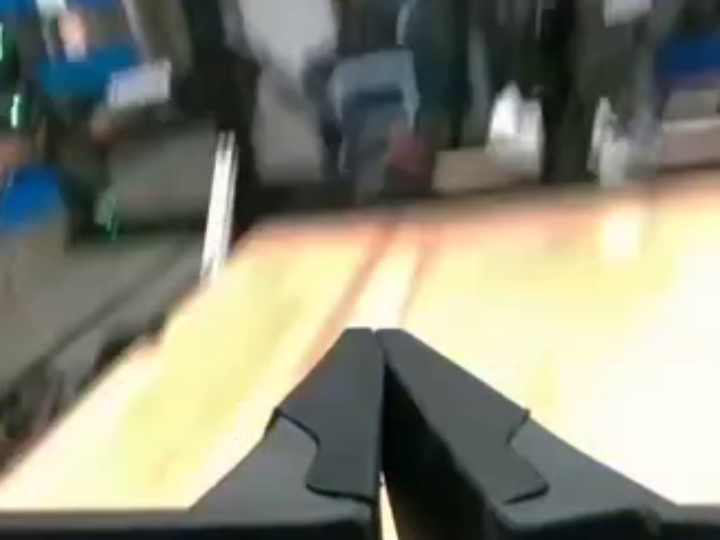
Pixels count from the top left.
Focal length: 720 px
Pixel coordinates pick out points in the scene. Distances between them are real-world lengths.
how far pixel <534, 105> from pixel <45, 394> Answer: 0.525 m
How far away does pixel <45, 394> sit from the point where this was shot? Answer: 0.513 m
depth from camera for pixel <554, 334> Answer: 0.512 m
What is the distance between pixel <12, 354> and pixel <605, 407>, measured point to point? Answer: 2.827 m
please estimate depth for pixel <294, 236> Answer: 0.832 m
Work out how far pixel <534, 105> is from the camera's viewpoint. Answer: 0.731 m
